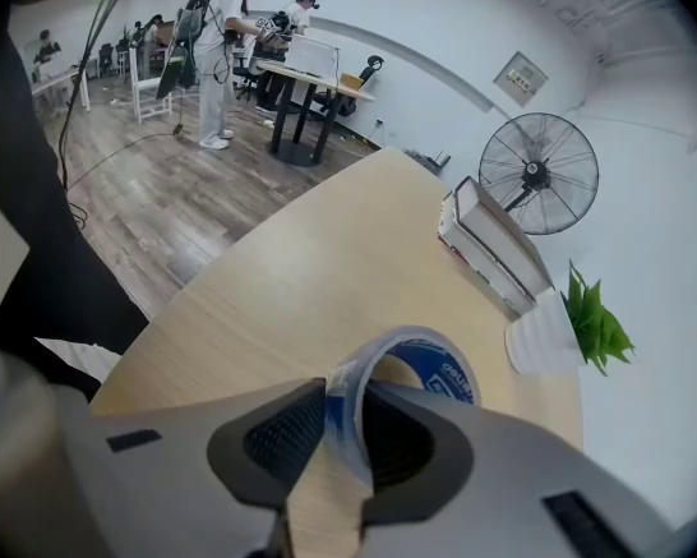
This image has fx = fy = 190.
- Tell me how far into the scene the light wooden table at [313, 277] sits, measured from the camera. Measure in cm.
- 16 cm
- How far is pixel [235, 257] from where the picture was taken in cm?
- 14 cm
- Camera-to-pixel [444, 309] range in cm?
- 21 cm
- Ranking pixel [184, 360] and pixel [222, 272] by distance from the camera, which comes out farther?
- pixel [222, 272]
